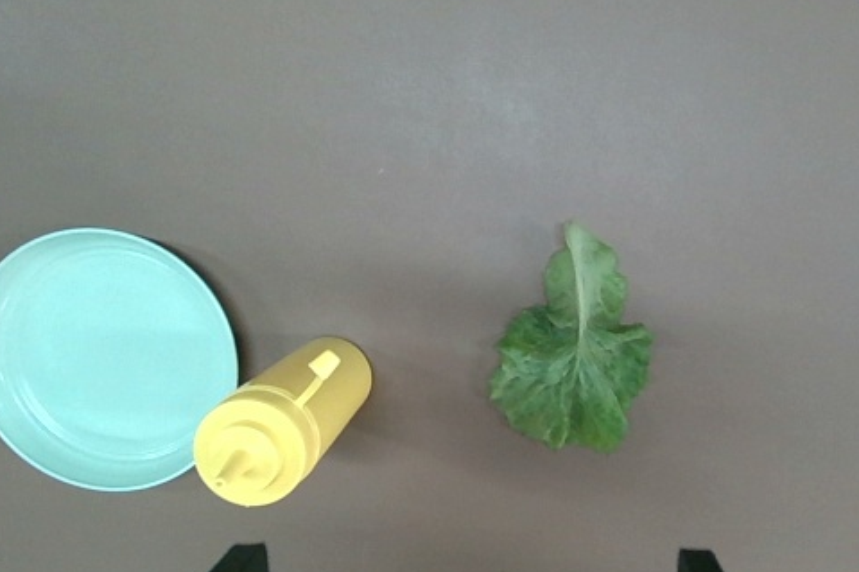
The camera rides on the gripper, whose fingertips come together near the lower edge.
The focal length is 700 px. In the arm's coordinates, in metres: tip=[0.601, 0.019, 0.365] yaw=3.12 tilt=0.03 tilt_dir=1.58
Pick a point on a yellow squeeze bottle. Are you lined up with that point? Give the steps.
Yellow squeeze bottle: pixel (268, 434)
Where the gripper would land: (506, 323)
Error right in the picture ≈ -0.123 m
Error up in the picture ≈ -0.031 m
Picture right, in the arm's axes = (cos(yaw), sin(yaw)) = (cos(3.12), sin(3.12)) = (-1.000, 0.022)
Picture up, in the arm's axes = (-sin(yaw), cos(yaw)) = (-0.022, -1.000)
Move = error right × picture right + error up × picture up = -0.123 × (-1.000, 0.022) + (-0.031) × (-0.022, -1.000) = (0.124, 0.028) m
Target = tip + move = (0.601, 0.019) + (0.124, 0.028) = (0.725, 0.047) m
Length of the move = √(0.124² + 0.028²) = 0.127 m
Lined up (within 0.02 m)? 0.127 ≥ 0.02, so no
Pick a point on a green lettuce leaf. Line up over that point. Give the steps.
Green lettuce leaf: pixel (571, 373)
Where the gripper would land: (506, 323)
Error right in the picture ≈ 0.048 m
Error up in the picture ≈ -0.036 m
Picture right, in the arm's axes = (cos(yaw), sin(yaw)) = (cos(3.12), sin(3.12)) = (-1.000, 0.022)
Picture up, in the arm's axes = (-sin(yaw), cos(yaw)) = (-0.022, -1.000)
Move = error right × picture right + error up × picture up = 0.048 × (-1.000, 0.022) + (-0.036) × (-0.022, -1.000) = (-0.047, 0.037) m
Target = tip + move = (0.601, 0.019) + (-0.047, 0.037) = (0.554, 0.056) m
Length of the move = √((-0.047)² + 0.037²) = 0.060 m
Lined up before moving (within 0.02 m)? 0.060 ≥ 0.02, so no
